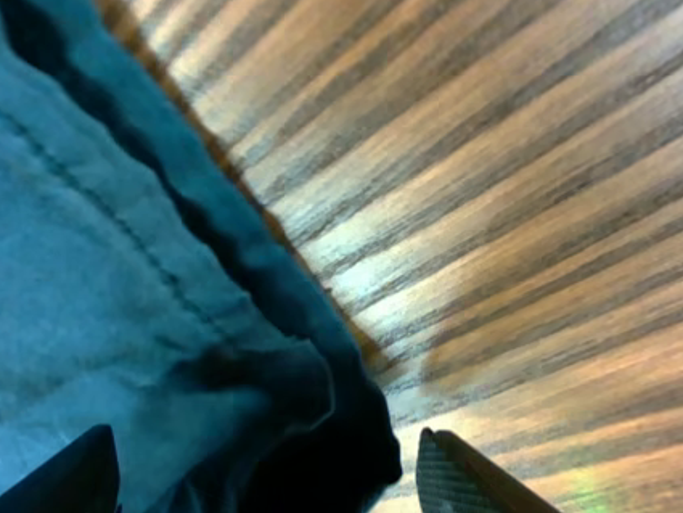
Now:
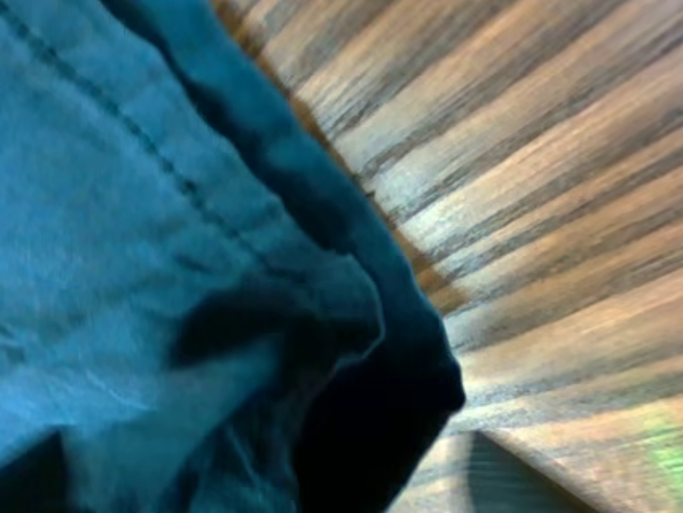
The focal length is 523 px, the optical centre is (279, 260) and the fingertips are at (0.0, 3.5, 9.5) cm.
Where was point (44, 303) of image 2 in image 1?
[24, 366]
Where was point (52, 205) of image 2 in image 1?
[43, 284]
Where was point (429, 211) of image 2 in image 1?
[378, 307]
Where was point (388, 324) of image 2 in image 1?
[337, 400]
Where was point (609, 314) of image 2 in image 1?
[527, 395]
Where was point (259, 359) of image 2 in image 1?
[222, 425]
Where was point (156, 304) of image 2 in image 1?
[133, 375]
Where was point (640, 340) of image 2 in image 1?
[553, 417]
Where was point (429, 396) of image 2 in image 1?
[370, 467]
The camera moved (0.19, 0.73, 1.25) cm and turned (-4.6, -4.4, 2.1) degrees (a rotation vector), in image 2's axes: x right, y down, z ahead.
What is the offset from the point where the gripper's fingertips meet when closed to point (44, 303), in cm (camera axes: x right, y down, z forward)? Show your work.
In image 1: (24, 366)
Lens distortion: small
With the camera's turn undone = (24, 366) rotated by (4.6, 4.4, -2.1) degrees = (78, 328)
Disparity in x = 78 − 44 = 34 px
Pixels from centre = 78 − 279 = -201 px
Depth = (focal length × move right − pixels from centre × move ahead) ÷ disparity = (523 × 0.19 − (-201) × 1.25) ÷ 34 = (99.37 − (-251.25)) ÷ 34 = 350.62 ÷ 34 = 10.3 cm
Right of the camera = (x − centre x) × depth ÷ focal length = (44 − 279) × 10.3 ÷ 523 = -4.6 cm
Down from the camera = (y − centre y) × depth ÷ focal length = (303 − 260) × 10.3 ÷ 523 = 0.8 cm
Offset = (right, down, depth) − fingertips = (-4.6, 0.8, 10.3) − (0.0, 3.5, 9.5) = (-4.6, -2.7, 0.8) cm
Would closing now pinch that exact spot? no
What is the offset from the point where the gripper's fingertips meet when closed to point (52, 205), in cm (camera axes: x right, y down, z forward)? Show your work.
In image 1: (43, 284)
Lens distortion: small
With the camera's turn undone = (43, 284) rotated by (4.6, 4.4, -2.1) degrees = (90, 250)
Disparity in y = 250 − 205 = 45 px
Pixels from centre = 250 − 260 = -10 px
Depth = (focal length × move down − pixels from centre × move ahead) ÷ disparity = (523 × 0.73 − (-10) × 1.25) ÷ 45 = (381.79 − (-12.5)) ÷ 45 = 394.29 ÷ 45 = 8.8 cm
Right of the camera = (x − centre x) × depth ÷ focal length = (52 − 279) × 8.8 ÷ 523 = -3.8 cm
Down from the camera = (y − centre y) × depth ÷ focal length = (205 − 260) × 8.8 ÷ 523 = -0.9 cm
Offset = (right, down, depth) − fingertips = (-3.8, -0.9, 8.8) − (0.0, 3.5, 9.5) = (-3.8, -4.4, -0.7) cm
Would closing now pinch that exact spot? no
